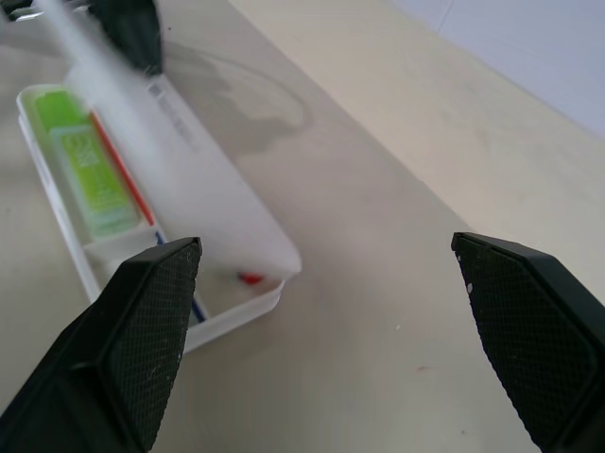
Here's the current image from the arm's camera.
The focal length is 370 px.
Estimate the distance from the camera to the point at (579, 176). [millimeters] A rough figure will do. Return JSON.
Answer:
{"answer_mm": 404}
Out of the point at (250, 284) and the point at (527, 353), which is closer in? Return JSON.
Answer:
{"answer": "point at (527, 353)"}
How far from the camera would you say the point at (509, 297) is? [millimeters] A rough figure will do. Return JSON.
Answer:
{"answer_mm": 77}
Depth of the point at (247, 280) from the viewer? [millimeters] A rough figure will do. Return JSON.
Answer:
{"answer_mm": 193}
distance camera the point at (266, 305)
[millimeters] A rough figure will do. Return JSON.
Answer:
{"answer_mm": 183}
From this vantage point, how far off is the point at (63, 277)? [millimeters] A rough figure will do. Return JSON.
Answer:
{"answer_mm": 175}
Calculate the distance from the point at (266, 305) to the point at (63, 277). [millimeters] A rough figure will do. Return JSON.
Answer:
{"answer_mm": 97}
